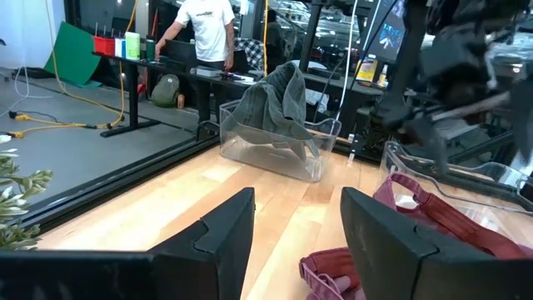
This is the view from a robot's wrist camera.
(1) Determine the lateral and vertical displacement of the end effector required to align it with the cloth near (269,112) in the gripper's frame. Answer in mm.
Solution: left by 11 millimetres / down by 48 millimetres
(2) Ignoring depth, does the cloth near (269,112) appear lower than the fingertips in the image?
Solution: no
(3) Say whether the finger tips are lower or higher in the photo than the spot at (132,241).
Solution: higher
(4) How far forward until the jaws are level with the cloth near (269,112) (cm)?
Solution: 41.5 centimetres
